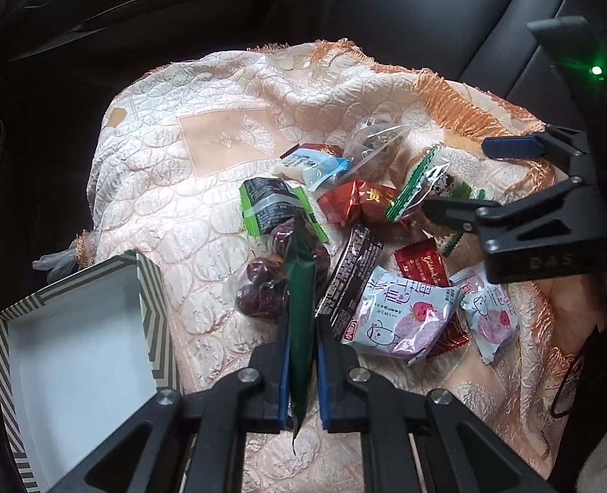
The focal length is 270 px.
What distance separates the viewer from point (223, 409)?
61 millimetres

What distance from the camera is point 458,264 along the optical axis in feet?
0.669

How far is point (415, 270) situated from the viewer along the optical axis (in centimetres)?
18.3

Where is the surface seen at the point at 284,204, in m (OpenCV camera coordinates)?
(-0.013, -0.029, 0.182)

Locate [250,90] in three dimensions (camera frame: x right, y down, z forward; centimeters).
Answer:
(-8.4, -24.8, 36.3)

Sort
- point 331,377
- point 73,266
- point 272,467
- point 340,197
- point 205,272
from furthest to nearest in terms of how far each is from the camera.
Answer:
point 73,266, point 340,197, point 205,272, point 272,467, point 331,377

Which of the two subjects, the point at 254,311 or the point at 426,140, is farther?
the point at 426,140

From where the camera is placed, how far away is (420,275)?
180 mm

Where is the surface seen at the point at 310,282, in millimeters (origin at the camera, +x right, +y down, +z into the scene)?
(3, 13, 98)

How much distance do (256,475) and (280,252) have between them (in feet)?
0.471

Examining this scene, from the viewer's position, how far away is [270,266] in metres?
0.149

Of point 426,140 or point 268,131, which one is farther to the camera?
point 268,131

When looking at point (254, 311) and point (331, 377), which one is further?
point (254, 311)

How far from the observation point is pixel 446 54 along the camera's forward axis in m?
0.256

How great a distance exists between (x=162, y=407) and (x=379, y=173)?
0.777 ft

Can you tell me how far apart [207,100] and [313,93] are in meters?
0.151

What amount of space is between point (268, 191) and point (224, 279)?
69 mm

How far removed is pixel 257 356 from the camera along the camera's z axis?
3.66 inches

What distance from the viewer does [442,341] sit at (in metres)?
0.162

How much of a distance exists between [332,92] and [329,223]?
0.182m

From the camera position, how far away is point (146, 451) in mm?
42

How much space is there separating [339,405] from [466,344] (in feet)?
0.511

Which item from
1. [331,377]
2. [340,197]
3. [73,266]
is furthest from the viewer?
[73,266]
